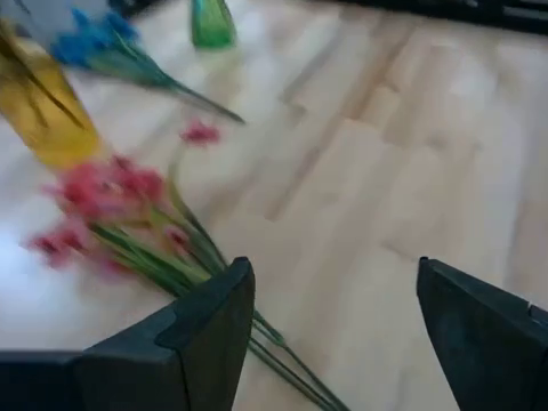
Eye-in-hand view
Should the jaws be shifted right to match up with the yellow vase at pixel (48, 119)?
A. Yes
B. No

B. No

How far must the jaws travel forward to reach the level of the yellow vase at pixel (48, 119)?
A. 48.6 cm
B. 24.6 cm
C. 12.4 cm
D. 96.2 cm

B. 24.6 cm

